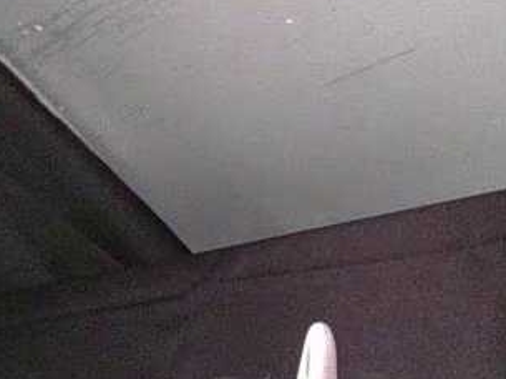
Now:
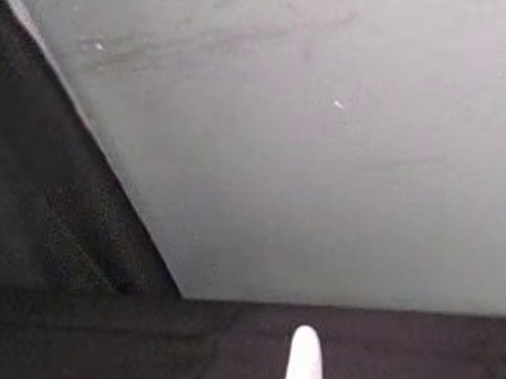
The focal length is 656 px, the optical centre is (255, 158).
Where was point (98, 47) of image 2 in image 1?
[38, 28]
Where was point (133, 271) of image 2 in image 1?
[142, 247]
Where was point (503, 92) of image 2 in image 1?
out of view
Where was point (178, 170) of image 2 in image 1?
[156, 134]
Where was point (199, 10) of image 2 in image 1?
out of view
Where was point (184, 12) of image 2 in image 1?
out of view
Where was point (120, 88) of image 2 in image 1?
[73, 66]
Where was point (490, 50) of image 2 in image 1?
out of view
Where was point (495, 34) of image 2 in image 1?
out of view
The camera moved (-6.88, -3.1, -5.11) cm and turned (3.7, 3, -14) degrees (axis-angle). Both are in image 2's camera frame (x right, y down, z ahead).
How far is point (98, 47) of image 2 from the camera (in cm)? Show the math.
In image 1: (38, 28)
Lens distortion: small
Corrected for the turn = (38, 28) rotated by (-3.7, -3, 14) degrees = (36, 16)
Parallax in x = 36 - 98 = -62 px
Pixels from centre = 36 - 255 = -219 px
Depth = (focal length × move right - pixels from centre × move ahead) / parallax = (656 × (-6.88) - (-219) × (-5.11)) / (-62) = (-4513.28 - 1119.09) / (-62) = -5632.37 / (-62) = 90.8 cm
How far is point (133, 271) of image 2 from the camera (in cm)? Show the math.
In image 1: (142, 247)
Lens distortion: small
Corrected for the turn = (142, 247) rotated by (-3.7, -3, 14) degrees = (81, 256)
Parallax in x = 81 - 133 = -52 px
Pixels from centre = 81 - 255 = -174 px
Depth = (focal length × move right - pixels from centre × move ahead) / parallax = (656 × (-6.88) - (-174) × (-5.11)) / (-52) = (-4513.28 - 889.14) / (-52) = -5402.42 / (-52) = 103.9 cm
